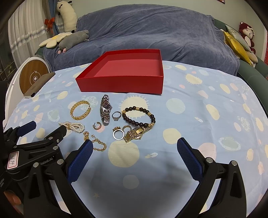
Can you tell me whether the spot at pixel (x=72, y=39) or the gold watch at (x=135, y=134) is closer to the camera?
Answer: The gold watch at (x=135, y=134).
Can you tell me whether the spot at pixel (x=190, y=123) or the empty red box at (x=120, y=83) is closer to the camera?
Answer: The spot at pixel (x=190, y=123).
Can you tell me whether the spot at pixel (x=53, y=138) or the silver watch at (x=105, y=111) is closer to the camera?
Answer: The spot at pixel (x=53, y=138).
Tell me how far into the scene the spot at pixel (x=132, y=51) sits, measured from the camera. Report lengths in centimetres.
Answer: 39.3 cm.
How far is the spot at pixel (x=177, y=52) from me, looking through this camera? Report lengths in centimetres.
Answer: 69.1 cm.
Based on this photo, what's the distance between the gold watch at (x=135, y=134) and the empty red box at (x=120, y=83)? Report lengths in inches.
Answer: 5.1 in.
